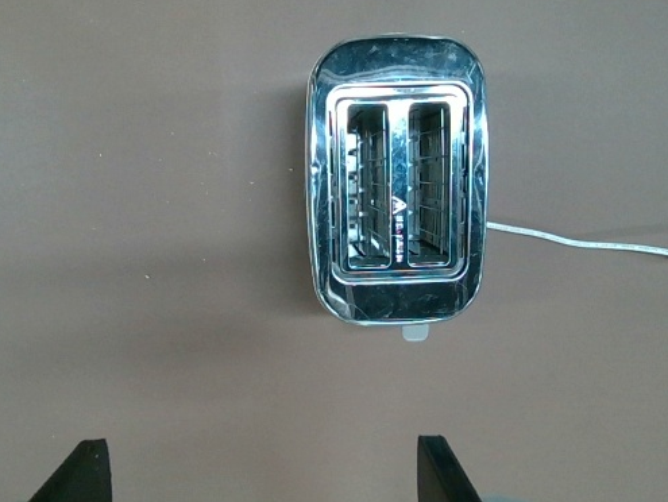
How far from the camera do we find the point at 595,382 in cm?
69.0

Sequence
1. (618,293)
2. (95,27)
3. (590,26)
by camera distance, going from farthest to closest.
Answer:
(618,293), (590,26), (95,27)

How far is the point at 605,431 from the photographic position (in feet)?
2.302

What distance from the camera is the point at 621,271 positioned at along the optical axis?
26.35 inches

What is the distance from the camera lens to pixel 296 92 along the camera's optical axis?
606 mm

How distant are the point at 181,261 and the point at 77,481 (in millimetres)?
518

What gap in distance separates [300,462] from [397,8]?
569mm

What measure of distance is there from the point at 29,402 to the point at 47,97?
381 mm

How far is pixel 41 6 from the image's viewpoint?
57.0cm

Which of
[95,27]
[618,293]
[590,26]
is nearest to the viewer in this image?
[95,27]

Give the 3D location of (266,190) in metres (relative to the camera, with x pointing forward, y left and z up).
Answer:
(0.620, 0.081, 0.071)

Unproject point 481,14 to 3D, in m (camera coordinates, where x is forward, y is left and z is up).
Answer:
(0.609, -0.167, 0.271)

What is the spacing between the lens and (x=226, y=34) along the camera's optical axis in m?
0.590

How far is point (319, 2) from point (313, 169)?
258 millimetres

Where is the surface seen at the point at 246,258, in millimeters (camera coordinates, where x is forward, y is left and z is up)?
(631, 107, -9)

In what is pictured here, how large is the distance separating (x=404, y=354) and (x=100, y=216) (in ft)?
1.345

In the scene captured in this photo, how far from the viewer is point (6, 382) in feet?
2.067

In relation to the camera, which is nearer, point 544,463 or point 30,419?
point 30,419

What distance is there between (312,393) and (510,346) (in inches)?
10.16

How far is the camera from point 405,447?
684 millimetres

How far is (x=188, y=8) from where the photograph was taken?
1.913ft

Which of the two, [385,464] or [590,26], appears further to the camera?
[385,464]

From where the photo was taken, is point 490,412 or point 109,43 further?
point 490,412
